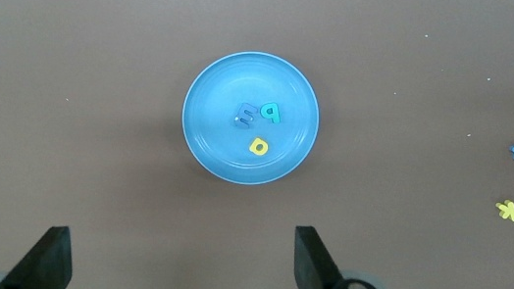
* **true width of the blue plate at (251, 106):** 19.6 cm
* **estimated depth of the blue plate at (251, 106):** 56.6 cm
